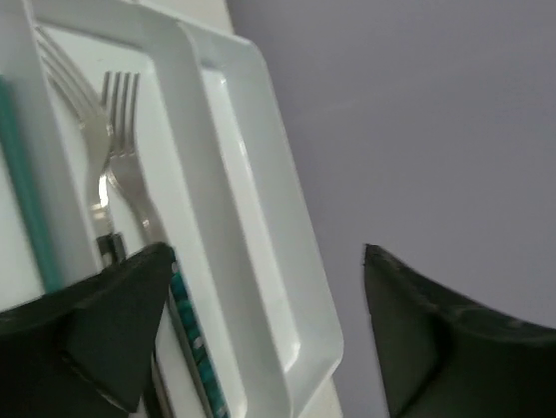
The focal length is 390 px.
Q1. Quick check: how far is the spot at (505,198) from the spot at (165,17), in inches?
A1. ~12.6 inches

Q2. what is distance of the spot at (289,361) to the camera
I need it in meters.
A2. ~0.320 meters

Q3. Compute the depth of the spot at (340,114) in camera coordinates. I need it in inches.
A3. ~16.0 inches

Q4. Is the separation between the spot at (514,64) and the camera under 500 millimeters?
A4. yes

